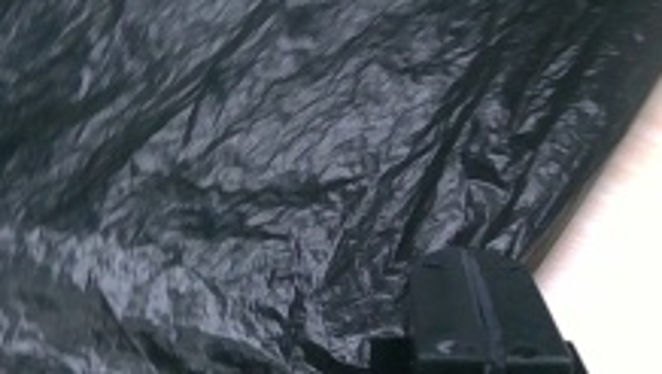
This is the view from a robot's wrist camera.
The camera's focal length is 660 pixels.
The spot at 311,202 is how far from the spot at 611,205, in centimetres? 6.0 cm.
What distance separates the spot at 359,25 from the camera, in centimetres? 17.6 cm.
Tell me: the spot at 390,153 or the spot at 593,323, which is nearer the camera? The spot at 593,323.
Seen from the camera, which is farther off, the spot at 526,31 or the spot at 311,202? The spot at 526,31.
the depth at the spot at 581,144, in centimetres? 13.6 cm.
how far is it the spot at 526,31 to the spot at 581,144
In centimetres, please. 4.3 cm.
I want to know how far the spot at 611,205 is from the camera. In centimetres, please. 12.5 cm.
